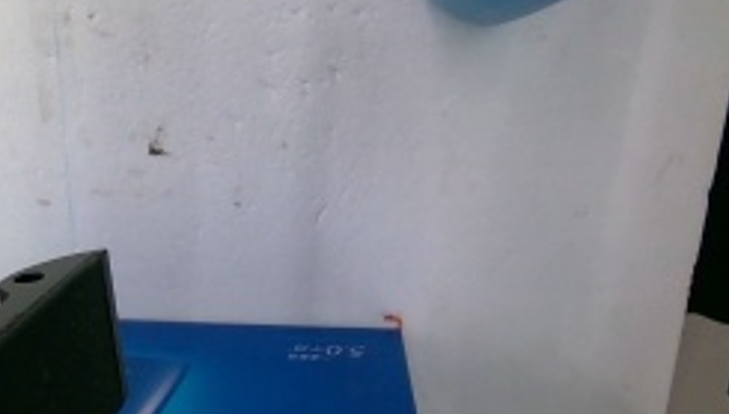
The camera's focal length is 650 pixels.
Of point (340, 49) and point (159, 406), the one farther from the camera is point (340, 49).
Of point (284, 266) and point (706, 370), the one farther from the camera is point (706, 370).
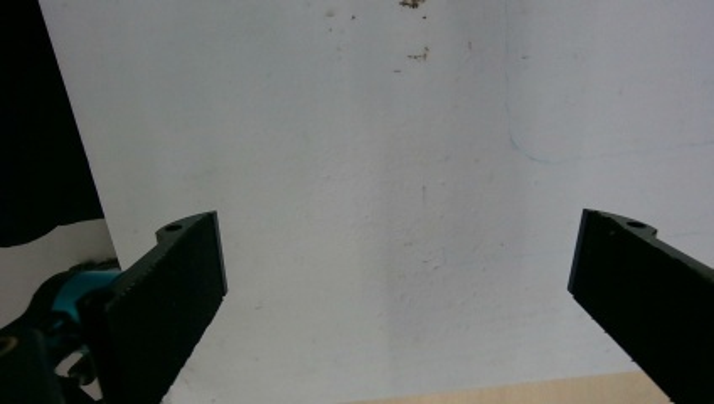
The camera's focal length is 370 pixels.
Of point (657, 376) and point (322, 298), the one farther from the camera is point (322, 298).
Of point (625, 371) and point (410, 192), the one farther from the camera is point (625, 371).
